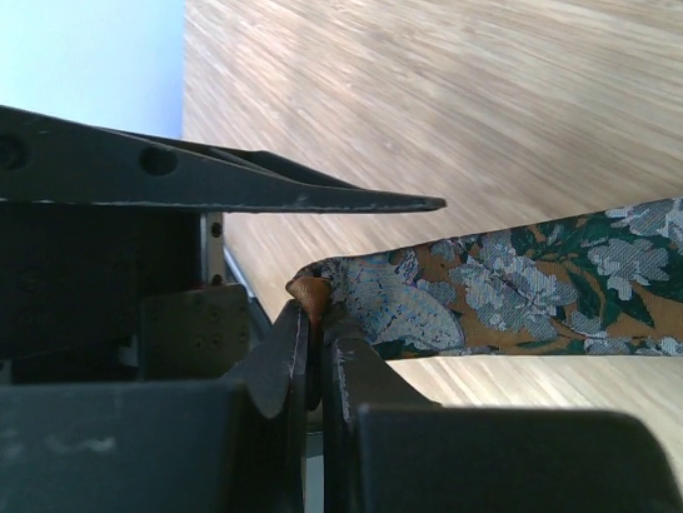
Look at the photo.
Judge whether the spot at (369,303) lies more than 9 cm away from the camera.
yep
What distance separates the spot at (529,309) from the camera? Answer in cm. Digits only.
12.3
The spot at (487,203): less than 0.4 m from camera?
yep
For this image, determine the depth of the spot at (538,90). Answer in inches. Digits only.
6.5
